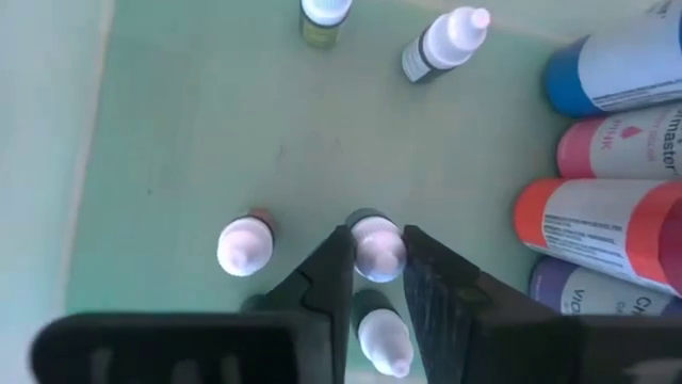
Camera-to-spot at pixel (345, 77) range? 0.149 m
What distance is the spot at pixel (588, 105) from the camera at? 0.137 m
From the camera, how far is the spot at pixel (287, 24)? 0.145 m
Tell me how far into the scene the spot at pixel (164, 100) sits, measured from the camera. 0.140 m
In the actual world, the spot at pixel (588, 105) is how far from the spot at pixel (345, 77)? 0.099 m
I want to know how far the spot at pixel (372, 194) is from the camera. 0.153 m
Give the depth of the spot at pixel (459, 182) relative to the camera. 0.158 m
